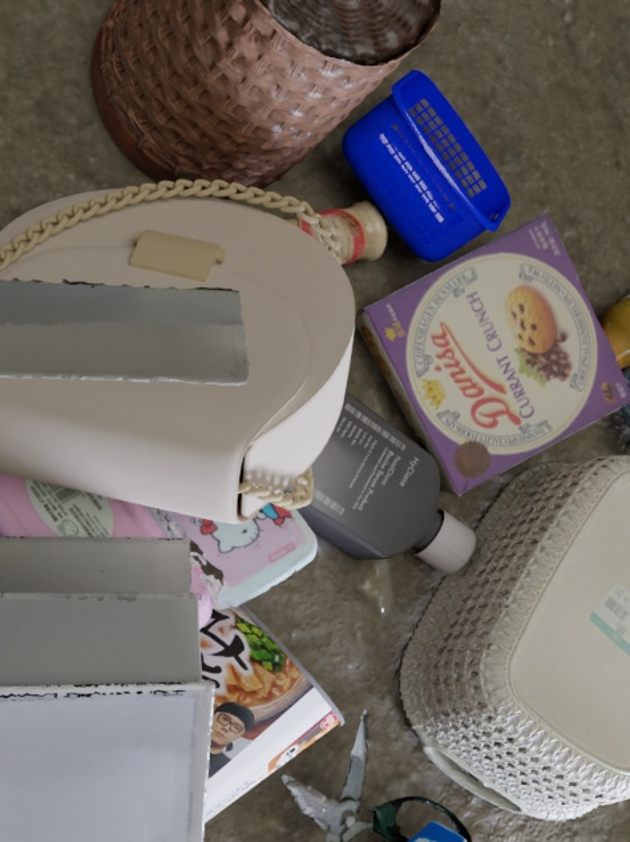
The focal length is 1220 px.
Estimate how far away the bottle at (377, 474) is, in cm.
80.9
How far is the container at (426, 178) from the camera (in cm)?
82.4
